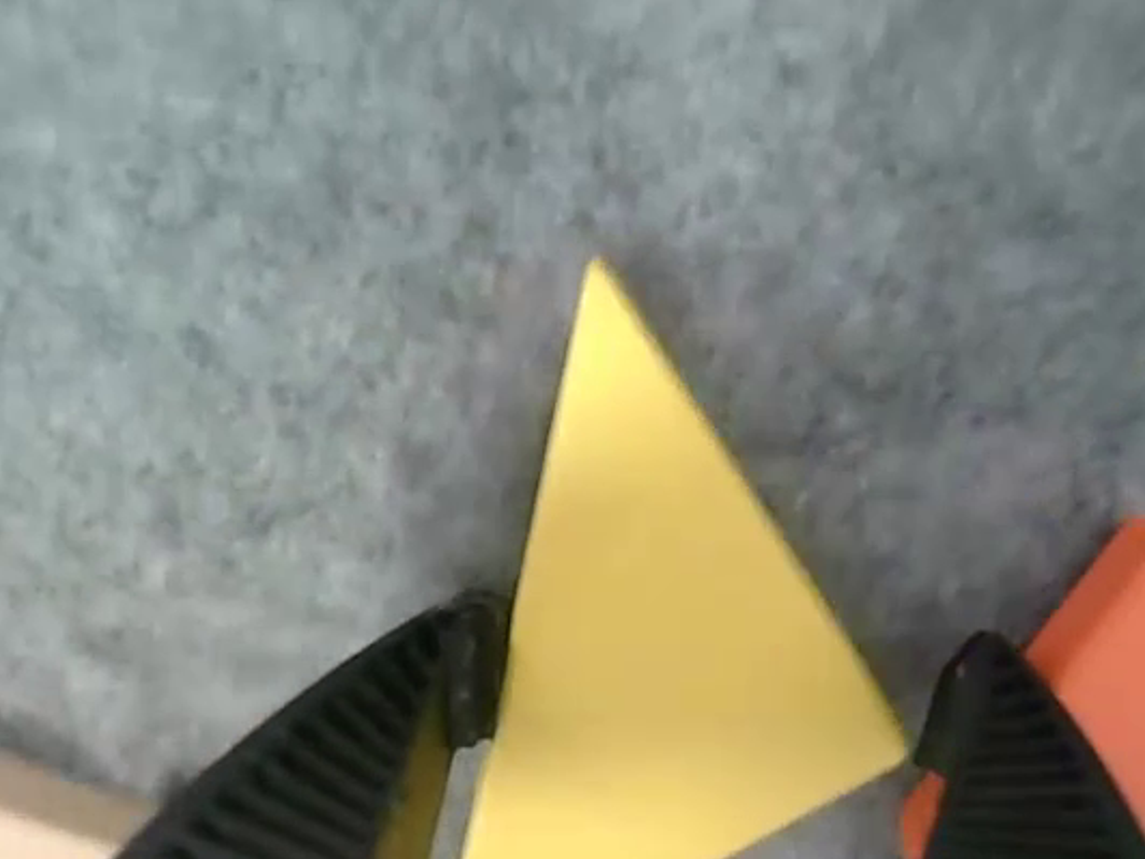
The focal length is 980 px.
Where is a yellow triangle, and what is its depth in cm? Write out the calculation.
Location: (694, 702)
Edge pixels: (512, 623), (885, 702)
Span in the image = sqrt((885 - 512)**2 + (702 - 623)**2) = 381 px
Real span ~ 4.4 cm
Distance from the camera = focal length * real span / span in the image = 980 * 4.4 / 381 = 11.3 cm
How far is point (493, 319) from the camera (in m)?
0.109
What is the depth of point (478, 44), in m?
0.100
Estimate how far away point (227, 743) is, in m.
0.123
